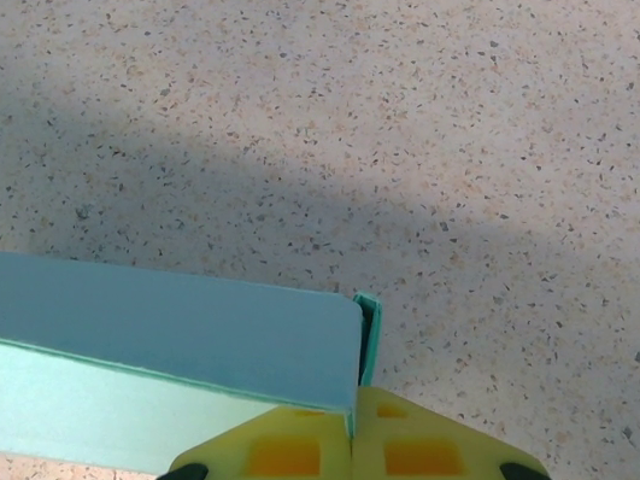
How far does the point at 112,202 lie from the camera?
0.226m

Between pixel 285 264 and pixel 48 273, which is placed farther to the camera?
pixel 285 264

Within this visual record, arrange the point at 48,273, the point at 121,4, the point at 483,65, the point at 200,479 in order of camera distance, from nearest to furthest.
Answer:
the point at 200,479
the point at 48,273
the point at 483,65
the point at 121,4

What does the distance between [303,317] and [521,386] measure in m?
0.136

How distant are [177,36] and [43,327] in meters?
0.206

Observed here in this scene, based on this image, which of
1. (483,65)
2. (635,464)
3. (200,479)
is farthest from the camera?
(483,65)

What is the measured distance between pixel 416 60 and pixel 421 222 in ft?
0.290

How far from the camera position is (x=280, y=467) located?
0.073m

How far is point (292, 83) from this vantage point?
24.0 centimetres

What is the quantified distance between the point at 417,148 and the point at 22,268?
0.562 ft

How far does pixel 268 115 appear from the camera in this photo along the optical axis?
0.235 m

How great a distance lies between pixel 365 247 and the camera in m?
0.212

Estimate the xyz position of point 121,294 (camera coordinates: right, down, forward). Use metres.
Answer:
(-0.041, 0.011, 0.099)

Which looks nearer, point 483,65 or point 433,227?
point 433,227

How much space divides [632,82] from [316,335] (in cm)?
23.4

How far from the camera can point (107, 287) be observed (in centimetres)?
10.2

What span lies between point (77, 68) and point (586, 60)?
0.264 metres

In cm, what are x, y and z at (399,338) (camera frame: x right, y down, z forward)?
(3.4, 4.2, 20.0)

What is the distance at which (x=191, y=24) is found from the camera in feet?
0.835

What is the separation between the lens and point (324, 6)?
25.4 cm

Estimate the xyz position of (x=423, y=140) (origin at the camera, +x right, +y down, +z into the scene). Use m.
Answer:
(0.050, -0.048, 0.227)

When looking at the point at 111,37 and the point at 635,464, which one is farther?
the point at 111,37

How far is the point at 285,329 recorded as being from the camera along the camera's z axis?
9.2 centimetres
